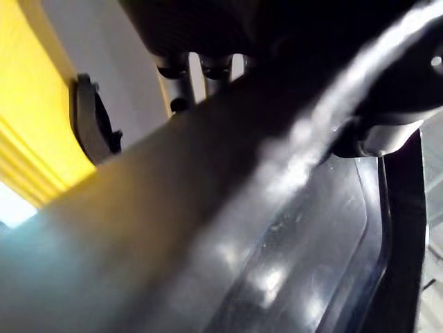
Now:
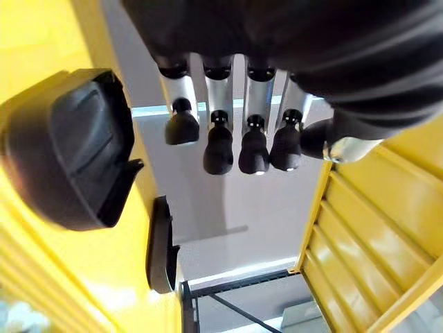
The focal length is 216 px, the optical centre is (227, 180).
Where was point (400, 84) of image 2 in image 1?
moved
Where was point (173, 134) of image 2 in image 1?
moved
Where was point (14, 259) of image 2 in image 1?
out of view
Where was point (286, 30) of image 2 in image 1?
on the gripper
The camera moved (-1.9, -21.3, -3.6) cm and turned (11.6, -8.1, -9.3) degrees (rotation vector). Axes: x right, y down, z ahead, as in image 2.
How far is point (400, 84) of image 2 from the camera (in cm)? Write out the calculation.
In image 1: it moved, so can't triangulate
Estimated depth ≈ 4.4 cm
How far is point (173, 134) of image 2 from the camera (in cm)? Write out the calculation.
In image 1: it moved, so can't triangulate
Estimated depth ≈ 13.2 cm
